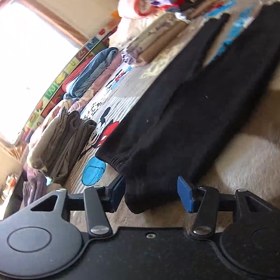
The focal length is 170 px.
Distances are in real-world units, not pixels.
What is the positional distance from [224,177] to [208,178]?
0.053ft

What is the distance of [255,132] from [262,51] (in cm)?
12.8

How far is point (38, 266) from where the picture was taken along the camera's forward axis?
0.124 feet

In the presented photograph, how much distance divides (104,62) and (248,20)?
1.274 meters

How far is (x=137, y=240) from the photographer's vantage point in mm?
56

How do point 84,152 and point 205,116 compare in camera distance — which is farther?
point 84,152

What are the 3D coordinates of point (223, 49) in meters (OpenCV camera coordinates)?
(0.144, -0.160, 0.247)

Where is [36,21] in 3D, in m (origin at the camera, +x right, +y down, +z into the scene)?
(-1.247, -1.381, 1.408)

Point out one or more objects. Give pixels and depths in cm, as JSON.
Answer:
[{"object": "blue garment", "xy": [92, 68], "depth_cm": 131.5}]

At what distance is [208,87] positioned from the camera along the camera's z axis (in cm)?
20.8

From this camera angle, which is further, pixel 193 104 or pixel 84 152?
pixel 84 152

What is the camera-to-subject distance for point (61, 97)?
1634mm

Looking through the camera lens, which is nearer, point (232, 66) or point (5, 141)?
point (232, 66)

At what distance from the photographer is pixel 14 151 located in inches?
59.49

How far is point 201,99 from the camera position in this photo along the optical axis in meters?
0.205

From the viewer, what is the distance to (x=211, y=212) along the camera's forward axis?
70mm

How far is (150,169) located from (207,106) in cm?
9.8

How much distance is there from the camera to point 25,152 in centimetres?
156.1
